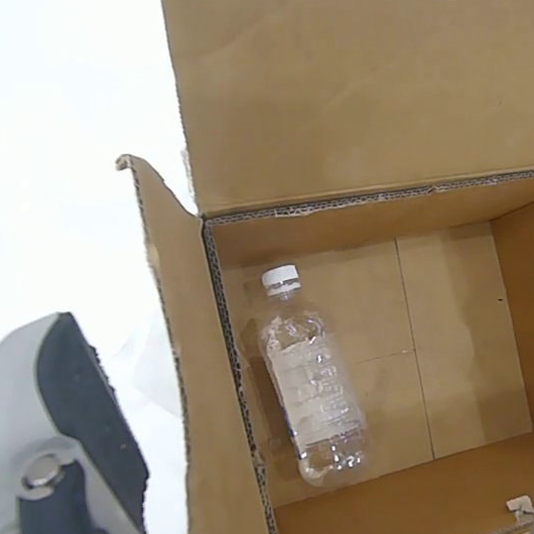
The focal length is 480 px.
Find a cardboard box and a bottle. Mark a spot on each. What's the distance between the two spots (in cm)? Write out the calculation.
Cardboard box: pixel (425, 136), depth ≈ 27.7 cm
Bottle: pixel (313, 384), depth ≈ 40.1 cm
Difference in the image plane ≈ 17.2 cm
Depth difference = 40.1 − 27.7 = 12.4 cm
Total distance = √(difference in the image plane² + depth difference²) = √(17.2² + 12.4²) = 21.2 cm
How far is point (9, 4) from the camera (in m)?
0.39
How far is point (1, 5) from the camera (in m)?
0.39
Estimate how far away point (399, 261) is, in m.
0.47
